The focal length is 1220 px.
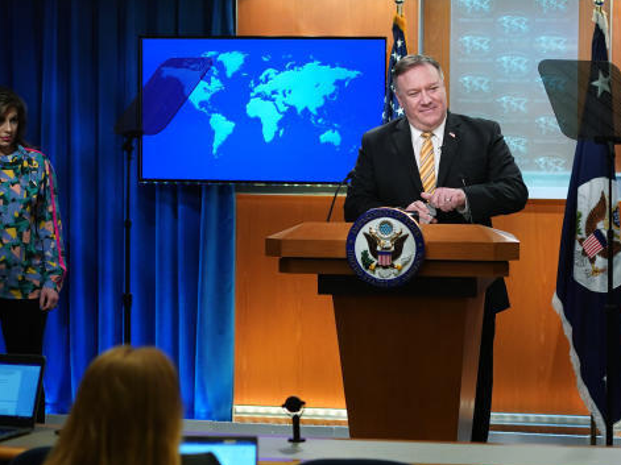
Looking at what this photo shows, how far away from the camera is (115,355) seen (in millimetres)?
2207

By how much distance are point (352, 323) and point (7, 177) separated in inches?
87.4

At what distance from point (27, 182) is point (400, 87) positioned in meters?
1.90

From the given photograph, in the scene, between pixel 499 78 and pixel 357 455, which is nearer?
pixel 357 455

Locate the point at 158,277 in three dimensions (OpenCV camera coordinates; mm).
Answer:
(-848, 253, 7009)

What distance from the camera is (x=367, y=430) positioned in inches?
166

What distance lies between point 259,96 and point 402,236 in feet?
9.30

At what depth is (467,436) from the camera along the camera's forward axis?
173 inches

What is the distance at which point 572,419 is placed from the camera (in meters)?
6.48

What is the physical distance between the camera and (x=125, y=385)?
7.07 ft

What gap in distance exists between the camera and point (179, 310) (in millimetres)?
7012

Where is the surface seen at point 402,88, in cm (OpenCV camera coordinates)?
(37, -57, 487)

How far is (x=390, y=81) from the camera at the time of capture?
20.4ft

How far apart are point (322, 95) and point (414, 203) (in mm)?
2244

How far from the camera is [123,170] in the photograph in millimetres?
7068

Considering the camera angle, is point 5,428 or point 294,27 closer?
point 5,428

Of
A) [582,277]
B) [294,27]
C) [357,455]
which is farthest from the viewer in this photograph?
[294,27]

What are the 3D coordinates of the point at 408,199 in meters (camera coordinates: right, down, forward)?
(0.38, -0.13, 4.81)

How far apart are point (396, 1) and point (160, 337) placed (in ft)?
7.55

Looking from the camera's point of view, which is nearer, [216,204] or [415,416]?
[415,416]

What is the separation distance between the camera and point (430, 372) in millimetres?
4122

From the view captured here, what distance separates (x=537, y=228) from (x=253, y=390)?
1858 millimetres

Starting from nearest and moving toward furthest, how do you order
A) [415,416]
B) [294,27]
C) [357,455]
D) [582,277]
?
[357,455] → [415,416] → [582,277] → [294,27]
